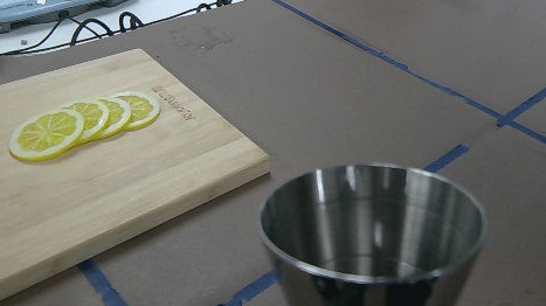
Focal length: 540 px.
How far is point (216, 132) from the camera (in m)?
0.48
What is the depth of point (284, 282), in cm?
11.1
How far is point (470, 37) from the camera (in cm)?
71.9
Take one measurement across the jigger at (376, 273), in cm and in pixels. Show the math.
Actual span ≈ 3.9 cm
Opposite edges: (277, 273), (468, 273)
Span in the image = 468 - 277 = 191 px
